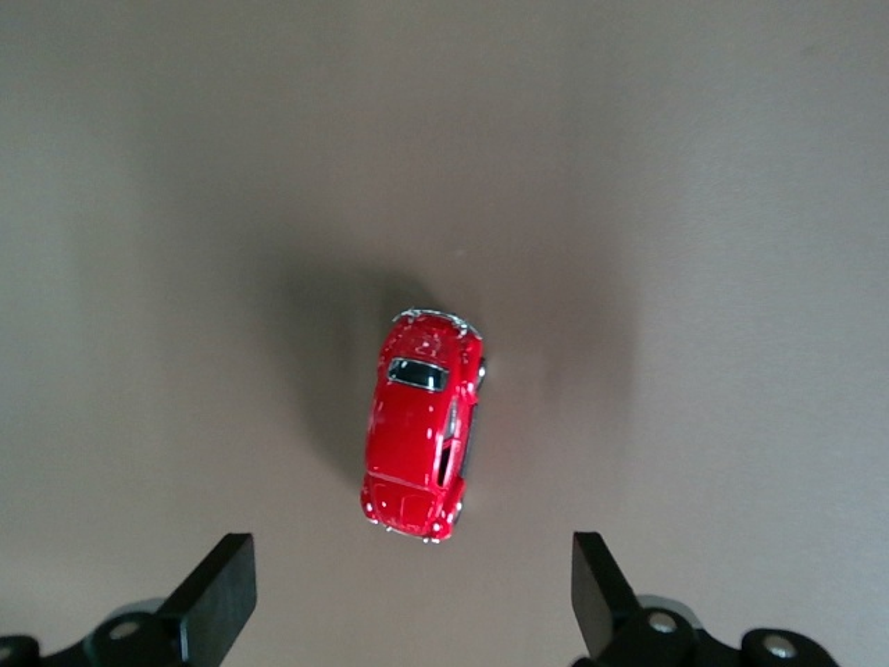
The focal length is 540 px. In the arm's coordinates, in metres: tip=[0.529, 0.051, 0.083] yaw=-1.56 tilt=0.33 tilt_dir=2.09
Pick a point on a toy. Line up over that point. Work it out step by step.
Toy: at (424, 425)
Going straight down, the gripper lands at: (479, 432)
Gap right in the picture ≈ -0.015 m
Gap up in the picture ≈ 0.015 m
Picture right, in the arm's axes = (cos(yaw), sin(yaw)) = (cos(-1.56), sin(-1.56)) = (0.011, -1.000)
Picture up, in the arm's axes = (-sin(yaw), cos(yaw)) = (1.000, 0.011)
Move = gap right · picture right + gap up · picture up = -0.015 · (0.011, -1.000) + 0.015 · (1.000, 0.011) = (0.015, 0.015) m
New position = tip + move = (0.529, 0.051) + (0.015, 0.015) = (0.544, 0.066) m
Distance to move = √(0.015² + 0.015²) = 0.021 m
Lined up already (within 0.02 m)? 0.021 ≥ 0.02, so no
